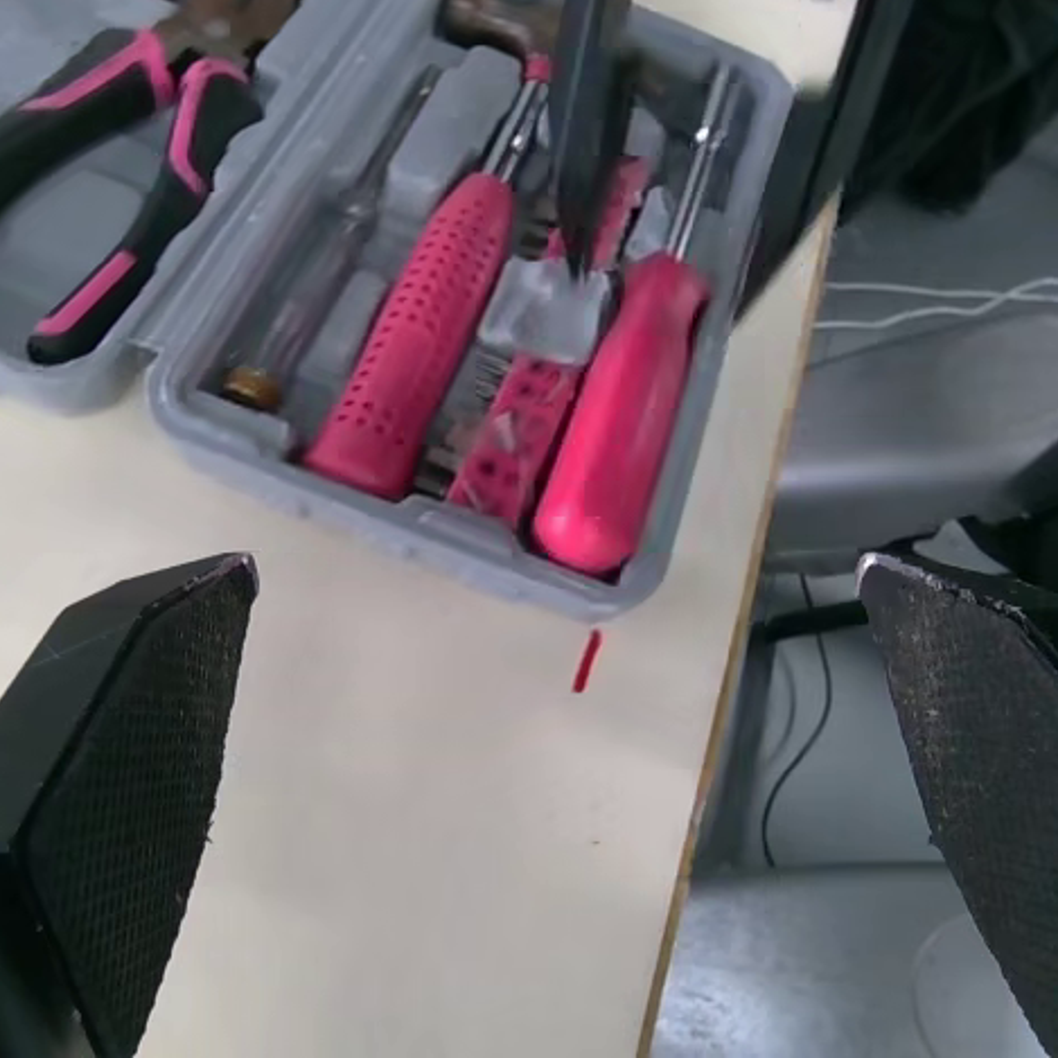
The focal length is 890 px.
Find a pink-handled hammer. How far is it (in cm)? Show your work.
Location: (411, 339)
Edge pixels: (411, 254), (488, 293)
Apparent span = sqrt((488 - 411)**2 + (293 - 254)**2) = 86 px
Real span ~ 2.2 cm
Depth = focal length * real span / apparent span = 890 * 2.2 / 86 = 22.8 cm
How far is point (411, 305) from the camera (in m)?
0.218
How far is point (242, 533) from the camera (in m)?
0.201
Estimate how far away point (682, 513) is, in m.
0.208
